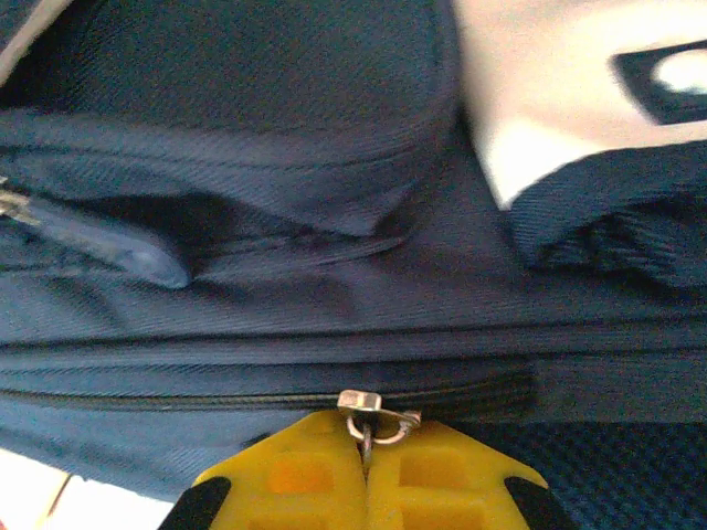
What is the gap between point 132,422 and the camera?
0.095m

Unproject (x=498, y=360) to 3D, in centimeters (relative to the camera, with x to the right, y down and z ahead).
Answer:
(2.9, 1.8, 8.5)

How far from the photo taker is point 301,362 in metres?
0.083

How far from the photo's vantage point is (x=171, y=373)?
8.7 centimetres

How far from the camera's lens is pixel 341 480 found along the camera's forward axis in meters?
0.062

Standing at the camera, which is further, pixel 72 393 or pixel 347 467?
pixel 72 393

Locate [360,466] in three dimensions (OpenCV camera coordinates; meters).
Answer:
(0.001, 0.030, 0.066)

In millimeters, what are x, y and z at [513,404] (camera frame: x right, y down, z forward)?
(31, 26, 85)

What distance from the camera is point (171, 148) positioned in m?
0.074

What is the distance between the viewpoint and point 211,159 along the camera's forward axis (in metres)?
0.074

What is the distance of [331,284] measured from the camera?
88 millimetres

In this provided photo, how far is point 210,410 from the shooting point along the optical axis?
88mm

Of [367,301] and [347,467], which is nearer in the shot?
[347,467]

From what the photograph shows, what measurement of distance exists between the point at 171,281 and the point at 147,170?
0.070 ft

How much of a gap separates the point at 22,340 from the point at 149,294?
2.9 centimetres

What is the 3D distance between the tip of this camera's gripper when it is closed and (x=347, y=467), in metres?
0.028

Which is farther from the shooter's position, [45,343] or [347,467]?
[45,343]

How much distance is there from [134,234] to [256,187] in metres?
0.025

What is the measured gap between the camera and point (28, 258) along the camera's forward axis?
0.089m

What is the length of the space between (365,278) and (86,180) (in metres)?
0.056

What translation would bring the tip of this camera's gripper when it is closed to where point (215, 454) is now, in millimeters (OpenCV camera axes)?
(-33, 8, 6)

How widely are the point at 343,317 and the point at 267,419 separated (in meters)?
0.026

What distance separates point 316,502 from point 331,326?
0.108 ft

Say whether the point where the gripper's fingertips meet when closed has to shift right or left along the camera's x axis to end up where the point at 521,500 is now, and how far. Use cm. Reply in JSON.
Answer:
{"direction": "right", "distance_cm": 2.0}
